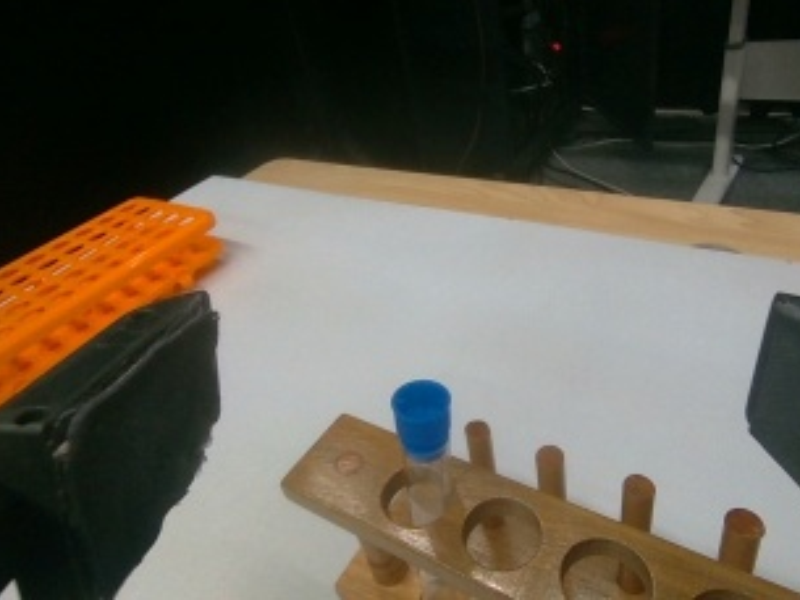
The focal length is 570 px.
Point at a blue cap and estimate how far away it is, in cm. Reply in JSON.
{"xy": [423, 399], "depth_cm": 15.6}
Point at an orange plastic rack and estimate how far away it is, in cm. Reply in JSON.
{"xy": [1, 331], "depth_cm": 38.4}
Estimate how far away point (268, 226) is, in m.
0.543
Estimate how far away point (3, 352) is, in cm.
36.4
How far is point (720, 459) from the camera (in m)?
0.260
